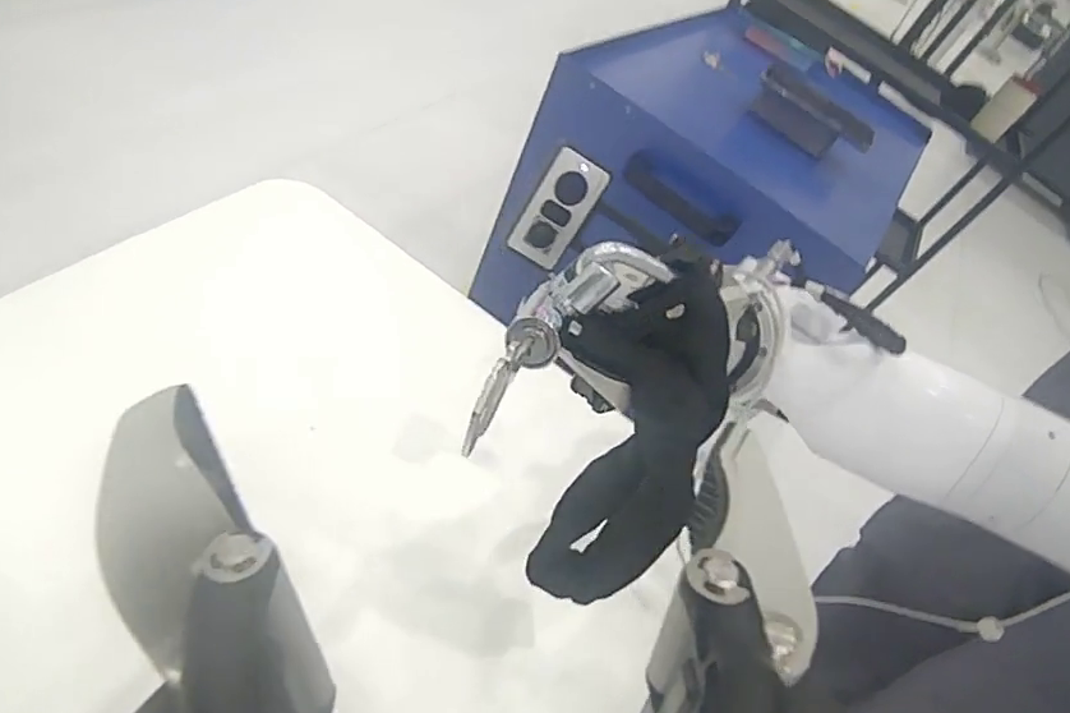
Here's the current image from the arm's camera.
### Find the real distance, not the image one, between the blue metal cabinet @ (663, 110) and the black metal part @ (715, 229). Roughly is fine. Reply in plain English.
Roughly 6 in in a straight line.

